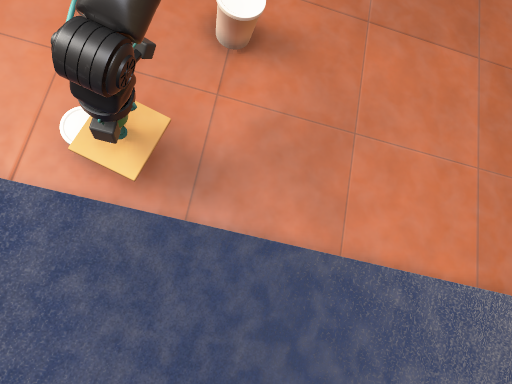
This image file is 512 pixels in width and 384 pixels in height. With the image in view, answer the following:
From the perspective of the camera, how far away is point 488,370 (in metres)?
0.699

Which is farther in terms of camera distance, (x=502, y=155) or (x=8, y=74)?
(x=502, y=155)

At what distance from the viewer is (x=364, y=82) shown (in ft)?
2.788

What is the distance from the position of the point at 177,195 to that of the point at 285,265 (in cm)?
23.3

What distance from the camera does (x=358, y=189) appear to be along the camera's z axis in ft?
2.541

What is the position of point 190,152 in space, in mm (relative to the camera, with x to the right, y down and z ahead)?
(-124, -75, 721)

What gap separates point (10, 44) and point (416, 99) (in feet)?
2.760

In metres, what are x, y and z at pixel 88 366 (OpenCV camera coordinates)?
(-0.251, 0.261, 0.568)

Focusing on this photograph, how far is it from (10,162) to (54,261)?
0.647ft

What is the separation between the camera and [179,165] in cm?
70.9

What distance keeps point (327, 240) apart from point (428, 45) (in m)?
0.562

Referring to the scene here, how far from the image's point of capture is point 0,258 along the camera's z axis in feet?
1.910

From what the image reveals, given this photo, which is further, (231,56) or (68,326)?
(231,56)

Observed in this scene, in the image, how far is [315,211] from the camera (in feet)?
2.434

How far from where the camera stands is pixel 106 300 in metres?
0.597

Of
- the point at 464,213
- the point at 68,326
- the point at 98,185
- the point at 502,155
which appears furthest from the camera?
the point at 502,155

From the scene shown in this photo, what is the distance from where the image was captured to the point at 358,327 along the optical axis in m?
0.670

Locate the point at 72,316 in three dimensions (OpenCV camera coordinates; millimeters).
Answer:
(-281, 191, 581)

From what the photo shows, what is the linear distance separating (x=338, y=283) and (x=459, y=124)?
49.2 centimetres

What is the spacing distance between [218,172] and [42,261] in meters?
0.327

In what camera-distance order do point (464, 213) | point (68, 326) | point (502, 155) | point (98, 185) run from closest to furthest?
1. point (68, 326)
2. point (98, 185)
3. point (464, 213)
4. point (502, 155)

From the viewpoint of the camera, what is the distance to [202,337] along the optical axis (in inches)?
24.09

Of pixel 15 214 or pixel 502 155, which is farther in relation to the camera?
pixel 502 155
